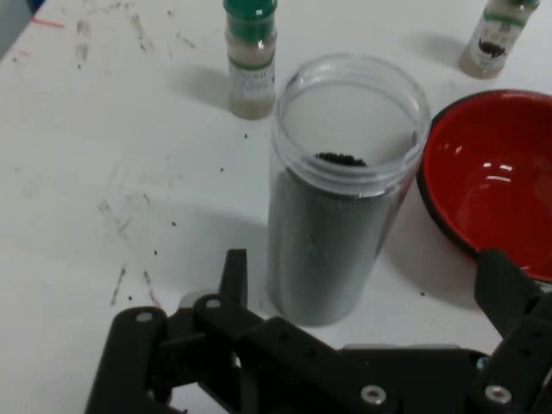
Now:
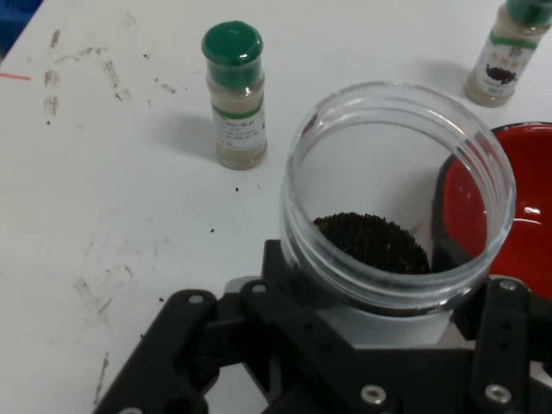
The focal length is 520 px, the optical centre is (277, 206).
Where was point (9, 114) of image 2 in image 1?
[44, 56]
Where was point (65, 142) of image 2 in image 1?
[94, 85]
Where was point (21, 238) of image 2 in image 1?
[52, 164]
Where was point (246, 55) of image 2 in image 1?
[261, 11]
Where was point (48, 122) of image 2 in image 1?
[79, 66]
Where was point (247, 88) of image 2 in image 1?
[260, 42]
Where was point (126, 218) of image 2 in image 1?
[145, 154]
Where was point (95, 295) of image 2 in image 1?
[116, 216]
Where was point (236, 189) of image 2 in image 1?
[245, 136]
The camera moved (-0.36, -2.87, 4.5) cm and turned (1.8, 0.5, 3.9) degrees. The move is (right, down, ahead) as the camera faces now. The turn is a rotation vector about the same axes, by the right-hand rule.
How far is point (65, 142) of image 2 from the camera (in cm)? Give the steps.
In image 1: (94, 85)
Lens distortion: small
Without the rotation = (94, 85) rotated by (-1.8, -0.5, -3.9) degrees = (83, 115)
Disparity in y = 115 − 142 = -27 px
Pixels from centre = 115 − 206 = -91 px
Depth = (focal length × move down − pixels from centre × move ahead) / disparity = (520 × (-2.87) − (-91) × 4.5) / (-27) = (-1492.4 − (-409.5)) / (-27) = -1082.9 / (-27) = 40.1 cm
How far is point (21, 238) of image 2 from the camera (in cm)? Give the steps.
In image 1: (52, 164)
Lens distortion: small
Without the rotation = (52, 164) rotated by (-1.8, -0.5, -3.9) degrees = (45, 196)
Disparity in y = 196 − 238 = -42 px
Pixels from centre = 196 − 206 = -10 px
Depth = (focal length × move down − pixels from centre × move ahead) / disparity = (520 × (-2.87) − (-10) × 4.5) / (-42) = (-1492.4 − (-45)) / (-42) = -1447.4 / (-42) = 34.5 cm
